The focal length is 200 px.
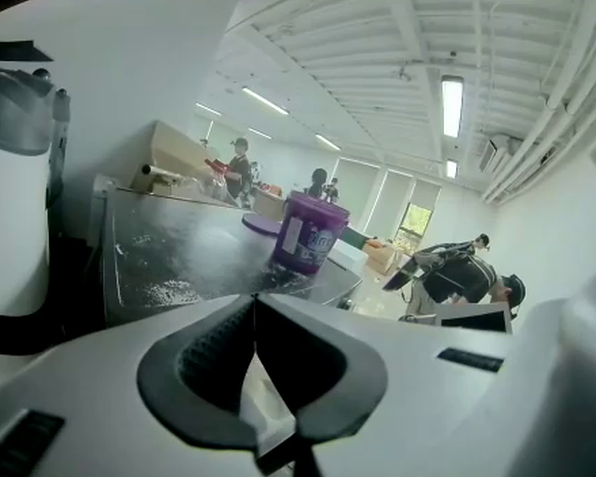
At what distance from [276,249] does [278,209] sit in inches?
170.77

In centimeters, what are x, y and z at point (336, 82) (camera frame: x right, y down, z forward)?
(67.5, -226.2, 254.1)

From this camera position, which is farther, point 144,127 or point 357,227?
point 357,227

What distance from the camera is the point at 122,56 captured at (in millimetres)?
628

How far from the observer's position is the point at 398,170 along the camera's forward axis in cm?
477.5

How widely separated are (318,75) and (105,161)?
9.690 ft

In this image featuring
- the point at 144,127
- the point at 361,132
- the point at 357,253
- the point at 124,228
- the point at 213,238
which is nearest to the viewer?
the point at 124,228

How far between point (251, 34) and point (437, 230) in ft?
17.53

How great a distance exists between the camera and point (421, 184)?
4.87 m

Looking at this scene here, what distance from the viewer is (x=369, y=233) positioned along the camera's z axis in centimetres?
529.5

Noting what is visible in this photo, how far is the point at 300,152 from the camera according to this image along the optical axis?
16.352 ft

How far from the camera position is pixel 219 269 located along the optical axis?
0.35 meters

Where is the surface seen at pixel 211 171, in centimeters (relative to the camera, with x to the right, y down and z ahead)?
(-43.0, -32.8, 92.1)

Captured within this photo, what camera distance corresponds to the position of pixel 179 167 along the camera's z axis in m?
1.19

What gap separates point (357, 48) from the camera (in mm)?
1643

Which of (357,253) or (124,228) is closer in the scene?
(124,228)

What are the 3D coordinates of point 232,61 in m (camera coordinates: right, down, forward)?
(-0.938, -2.835, 2.423)

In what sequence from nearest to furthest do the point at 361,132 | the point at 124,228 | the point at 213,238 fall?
the point at 124,228
the point at 213,238
the point at 361,132

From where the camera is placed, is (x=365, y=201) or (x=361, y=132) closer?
(x=361, y=132)

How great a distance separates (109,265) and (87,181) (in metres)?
1.36

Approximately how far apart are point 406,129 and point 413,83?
5.073 feet

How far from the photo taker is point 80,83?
0.54 metres

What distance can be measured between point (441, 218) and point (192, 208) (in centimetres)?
553.8
